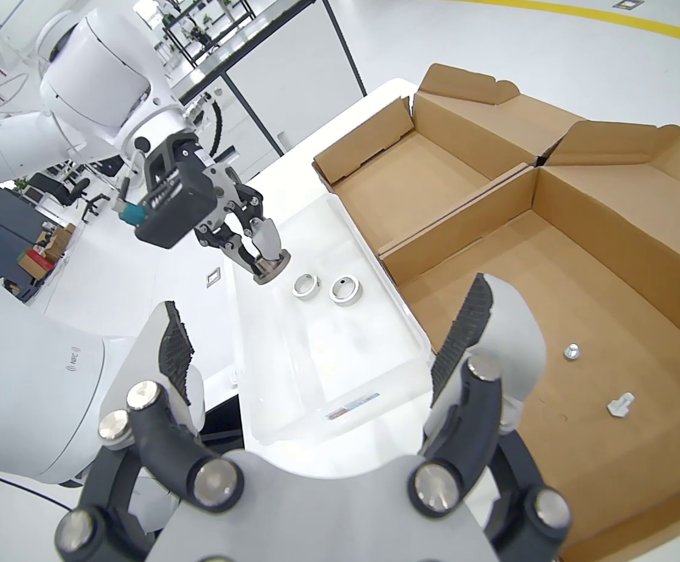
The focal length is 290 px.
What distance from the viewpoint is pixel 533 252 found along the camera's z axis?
0.35 metres

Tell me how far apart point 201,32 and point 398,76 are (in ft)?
10.15

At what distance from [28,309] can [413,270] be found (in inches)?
21.17

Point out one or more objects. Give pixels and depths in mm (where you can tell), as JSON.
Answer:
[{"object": "clear plastic tray", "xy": [320, 425]}, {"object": "brown cardboard box", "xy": [564, 268], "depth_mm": 326}]

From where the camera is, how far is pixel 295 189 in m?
0.68

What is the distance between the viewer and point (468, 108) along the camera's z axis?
504 millimetres

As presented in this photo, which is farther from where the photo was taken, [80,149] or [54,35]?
[80,149]

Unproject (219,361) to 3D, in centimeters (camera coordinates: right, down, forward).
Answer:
(-64.0, 42.0, 150.0)

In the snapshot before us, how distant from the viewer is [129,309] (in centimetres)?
223.1

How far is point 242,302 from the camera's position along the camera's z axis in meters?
0.42

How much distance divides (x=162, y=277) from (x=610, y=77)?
3024 millimetres

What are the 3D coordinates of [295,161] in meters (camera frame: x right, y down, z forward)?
(-0.123, -0.310, 0.755)

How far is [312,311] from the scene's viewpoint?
0.46m

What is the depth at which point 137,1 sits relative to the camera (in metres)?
3.89

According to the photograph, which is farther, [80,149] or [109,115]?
[80,149]

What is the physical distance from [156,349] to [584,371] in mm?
346

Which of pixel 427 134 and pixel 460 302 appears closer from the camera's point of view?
pixel 460 302

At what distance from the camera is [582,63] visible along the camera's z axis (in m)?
1.43
